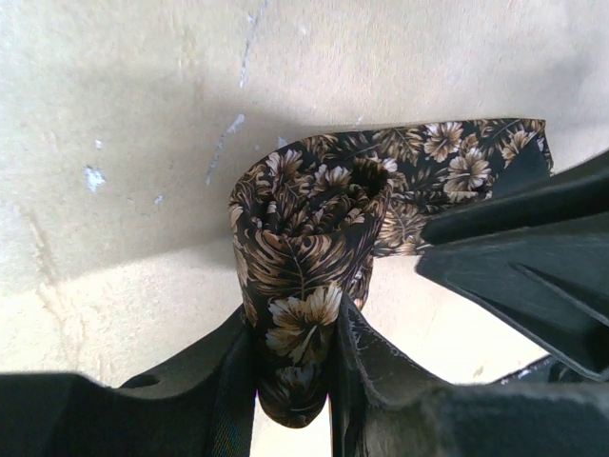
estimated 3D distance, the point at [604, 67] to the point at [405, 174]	6.4 inches
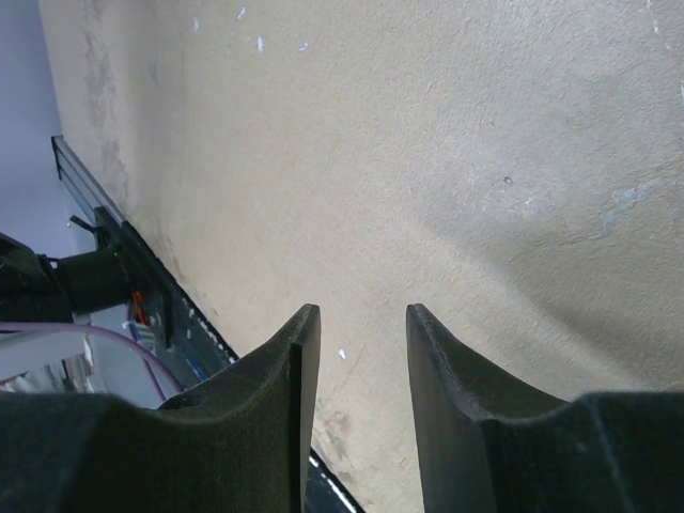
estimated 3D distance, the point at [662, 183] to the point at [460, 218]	2.6 inches
